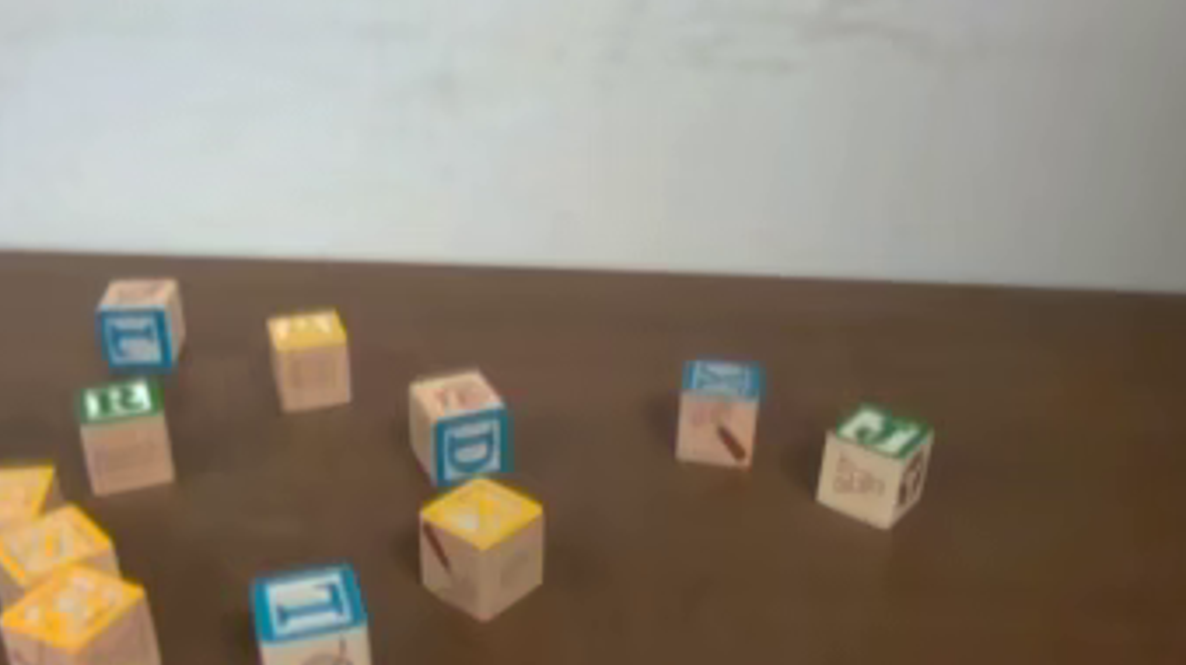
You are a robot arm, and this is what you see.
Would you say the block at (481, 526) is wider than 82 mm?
no

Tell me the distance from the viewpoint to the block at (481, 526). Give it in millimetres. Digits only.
365

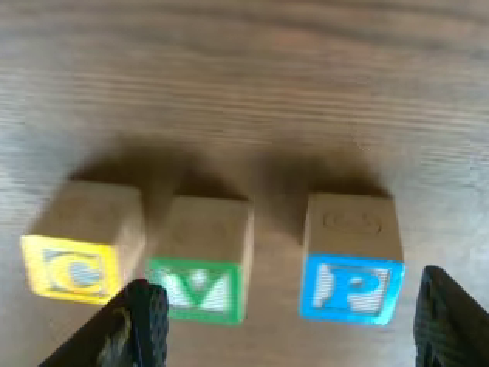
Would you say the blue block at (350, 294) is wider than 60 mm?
no

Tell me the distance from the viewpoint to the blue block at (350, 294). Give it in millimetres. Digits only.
158

